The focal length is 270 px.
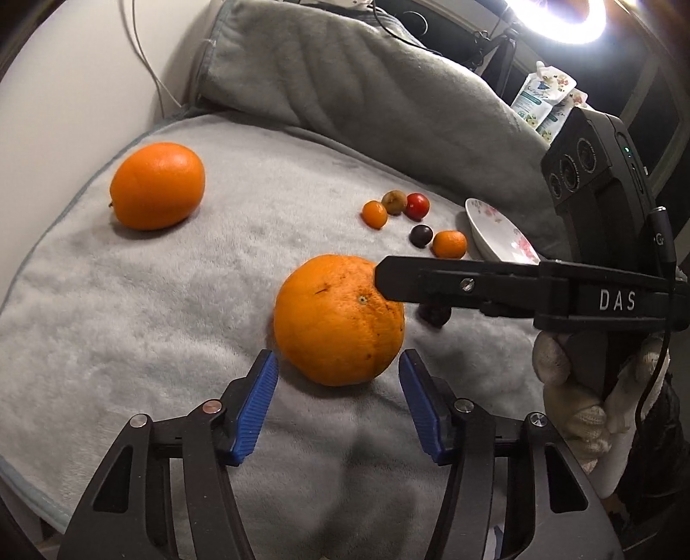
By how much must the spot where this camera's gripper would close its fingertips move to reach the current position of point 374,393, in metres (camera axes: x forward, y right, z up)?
(0.017, 0.020, -0.029)

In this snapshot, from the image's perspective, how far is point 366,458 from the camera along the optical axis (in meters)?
0.120

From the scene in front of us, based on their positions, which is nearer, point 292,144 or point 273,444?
point 273,444

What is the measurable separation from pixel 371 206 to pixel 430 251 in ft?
0.262

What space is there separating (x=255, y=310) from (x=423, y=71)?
0.335 m

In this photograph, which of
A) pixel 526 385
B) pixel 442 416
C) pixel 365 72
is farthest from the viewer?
pixel 365 72

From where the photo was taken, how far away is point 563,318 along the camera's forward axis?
0.054 metres

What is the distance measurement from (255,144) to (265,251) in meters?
0.177

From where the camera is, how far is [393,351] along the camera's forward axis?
130mm

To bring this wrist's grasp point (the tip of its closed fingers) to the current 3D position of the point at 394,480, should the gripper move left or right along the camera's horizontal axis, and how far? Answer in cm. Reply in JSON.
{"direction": "right", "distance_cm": 3.1}

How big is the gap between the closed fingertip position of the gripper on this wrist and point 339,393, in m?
0.027

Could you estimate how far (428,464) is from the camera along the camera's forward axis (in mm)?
127

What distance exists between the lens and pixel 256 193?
8.74 inches

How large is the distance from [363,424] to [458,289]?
0.303 ft

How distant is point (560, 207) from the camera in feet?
0.412

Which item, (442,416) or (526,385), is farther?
(526,385)

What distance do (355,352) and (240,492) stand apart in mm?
89

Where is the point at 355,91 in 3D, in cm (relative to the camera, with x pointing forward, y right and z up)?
(27.4, 2.0, 25.0)

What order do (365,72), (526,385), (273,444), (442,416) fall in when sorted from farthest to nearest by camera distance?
(365,72) > (526,385) > (273,444) > (442,416)

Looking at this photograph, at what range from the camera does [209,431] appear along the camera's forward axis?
2.46 inches

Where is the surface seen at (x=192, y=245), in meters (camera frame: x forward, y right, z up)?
(0.162, -0.102, 0.028)

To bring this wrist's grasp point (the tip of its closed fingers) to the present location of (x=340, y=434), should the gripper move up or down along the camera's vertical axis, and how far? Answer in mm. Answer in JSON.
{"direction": "down", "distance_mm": 44}

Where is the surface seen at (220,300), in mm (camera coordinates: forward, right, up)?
(146, -71, -8)

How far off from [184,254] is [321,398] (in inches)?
4.97

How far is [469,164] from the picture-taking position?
0.334 metres

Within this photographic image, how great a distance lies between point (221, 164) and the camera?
9.02 inches

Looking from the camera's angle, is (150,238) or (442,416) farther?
(150,238)
